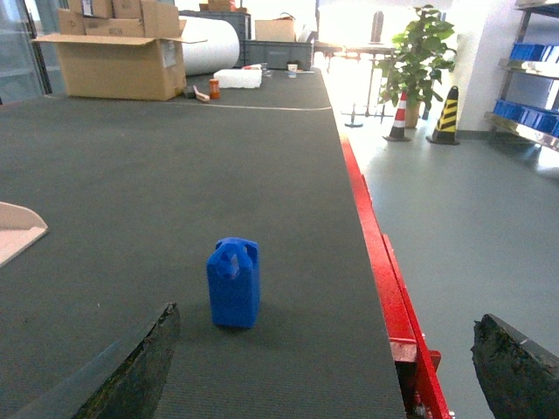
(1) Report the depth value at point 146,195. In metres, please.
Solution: 0.659
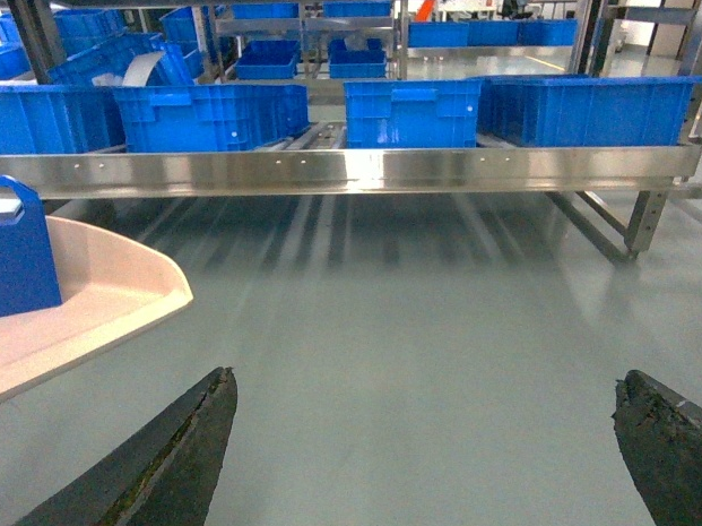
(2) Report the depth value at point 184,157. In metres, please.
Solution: 1.051
